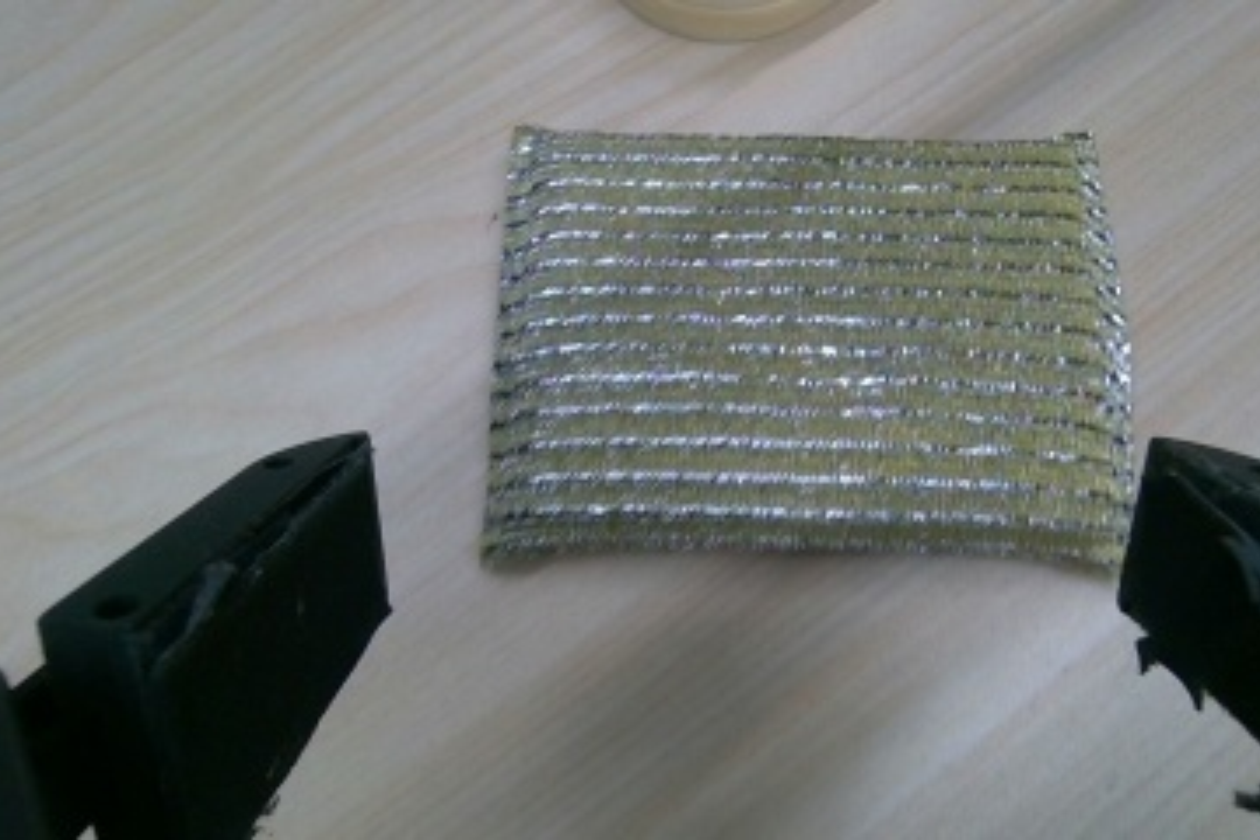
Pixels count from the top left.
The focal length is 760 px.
Prompt: If I'm looking through this camera, how far away is the gold-and-silver striped cloth?
Response: The gold-and-silver striped cloth sits about 6.1 in away.

Prompt: What is the longest dimension of the gold-and-silver striped cloth?
Response: Somewhere around 5.2 in.

